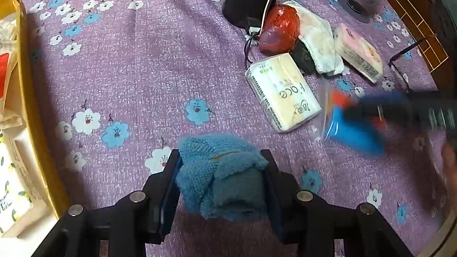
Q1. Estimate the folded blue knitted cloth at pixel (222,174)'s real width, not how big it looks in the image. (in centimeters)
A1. 4.0 cm

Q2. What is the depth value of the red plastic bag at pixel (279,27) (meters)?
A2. 0.202 m

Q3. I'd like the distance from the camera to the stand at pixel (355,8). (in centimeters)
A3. 32.6 cm

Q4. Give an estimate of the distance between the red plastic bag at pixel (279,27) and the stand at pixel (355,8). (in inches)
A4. 10.0 in

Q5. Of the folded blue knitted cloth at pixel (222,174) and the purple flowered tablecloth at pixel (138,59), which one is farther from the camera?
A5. the purple flowered tablecloth

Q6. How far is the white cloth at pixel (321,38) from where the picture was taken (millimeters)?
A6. 212 mm

